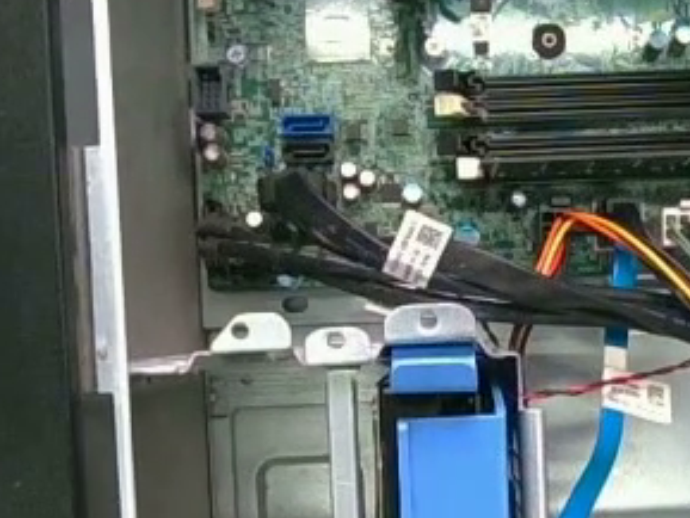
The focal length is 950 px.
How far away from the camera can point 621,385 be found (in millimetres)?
267

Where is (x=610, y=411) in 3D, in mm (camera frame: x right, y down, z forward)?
(76, 44, 265)

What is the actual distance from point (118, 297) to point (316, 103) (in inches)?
6.51

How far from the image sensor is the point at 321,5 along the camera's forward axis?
1.087 feet

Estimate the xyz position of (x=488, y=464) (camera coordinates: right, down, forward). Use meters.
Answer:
(0.028, 0.039, 0.178)

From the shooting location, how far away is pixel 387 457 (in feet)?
0.591

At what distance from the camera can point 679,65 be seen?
31.8cm

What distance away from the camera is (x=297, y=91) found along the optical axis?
1.081ft

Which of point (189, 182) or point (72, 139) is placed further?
point (189, 182)

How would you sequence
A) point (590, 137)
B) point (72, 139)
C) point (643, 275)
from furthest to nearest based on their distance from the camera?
1. point (590, 137)
2. point (643, 275)
3. point (72, 139)

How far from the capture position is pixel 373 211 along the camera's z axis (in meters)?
0.323

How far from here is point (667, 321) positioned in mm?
264

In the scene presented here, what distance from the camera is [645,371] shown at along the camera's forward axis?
10.69 inches

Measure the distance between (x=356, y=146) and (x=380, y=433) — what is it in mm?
161

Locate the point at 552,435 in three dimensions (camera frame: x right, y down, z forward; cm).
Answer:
(7.4, 6.3, 33.1)

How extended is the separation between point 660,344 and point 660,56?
0.346 ft

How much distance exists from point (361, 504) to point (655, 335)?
12.8cm

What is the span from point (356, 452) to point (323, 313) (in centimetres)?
15.4

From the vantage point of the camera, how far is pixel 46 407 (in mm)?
170

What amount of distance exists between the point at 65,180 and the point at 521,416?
97 millimetres

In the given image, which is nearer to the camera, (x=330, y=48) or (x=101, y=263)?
(x=101, y=263)

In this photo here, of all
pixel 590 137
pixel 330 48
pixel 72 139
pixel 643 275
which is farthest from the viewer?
pixel 330 48

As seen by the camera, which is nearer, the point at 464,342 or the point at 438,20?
the point at 464,342
